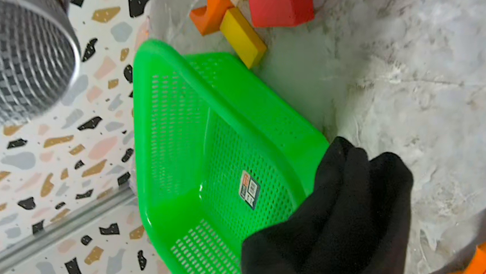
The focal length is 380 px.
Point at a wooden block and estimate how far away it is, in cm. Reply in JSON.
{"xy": [235, 27], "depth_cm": 41.6}
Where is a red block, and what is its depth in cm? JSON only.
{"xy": [277, 9], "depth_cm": 34.3}
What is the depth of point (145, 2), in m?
0.576
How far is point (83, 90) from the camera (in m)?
0.619
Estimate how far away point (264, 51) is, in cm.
41.2
